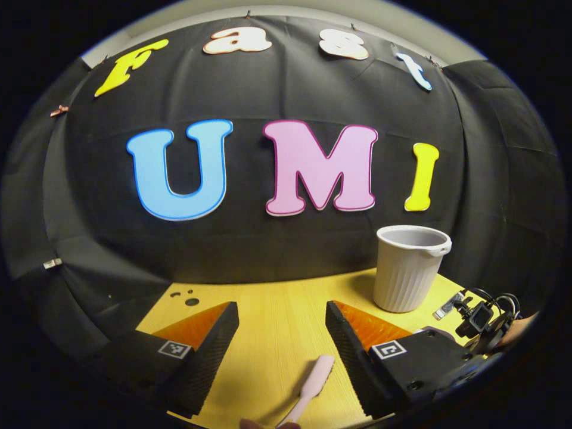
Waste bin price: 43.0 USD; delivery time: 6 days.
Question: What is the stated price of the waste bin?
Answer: 43.0 USD

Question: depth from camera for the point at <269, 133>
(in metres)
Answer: 0.451m

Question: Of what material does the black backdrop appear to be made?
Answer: The black backdrop appears to be made of fabric.

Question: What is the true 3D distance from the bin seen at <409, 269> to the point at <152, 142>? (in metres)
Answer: 0.781m

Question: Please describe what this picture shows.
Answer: The picture shows a fisheye view of a two-jawed gripper above a yellow table with a pale grey bin and a pink-handled item, before a black backdrop bearing colourful letters that spell "Fast UMI".

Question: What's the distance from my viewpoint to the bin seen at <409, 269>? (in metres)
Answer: 0.388m

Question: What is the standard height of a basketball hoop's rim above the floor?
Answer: The rim of a standard basketball hoop is 10 feet, or about 3.05 metres, above the floor.

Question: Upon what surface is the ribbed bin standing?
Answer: The bin is standing on the yellow wood-grain tabletop.

